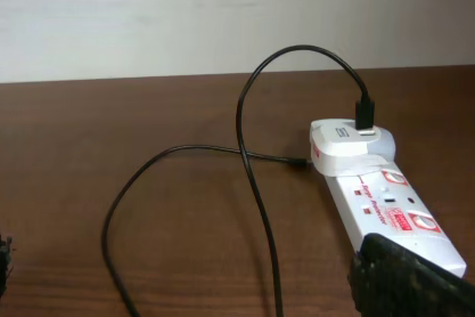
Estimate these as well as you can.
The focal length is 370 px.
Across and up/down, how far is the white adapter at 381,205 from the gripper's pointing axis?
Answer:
Right by 16.1 centimeters and down by 12.3 centimeters
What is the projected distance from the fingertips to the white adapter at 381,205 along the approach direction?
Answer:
17.2 centimeters
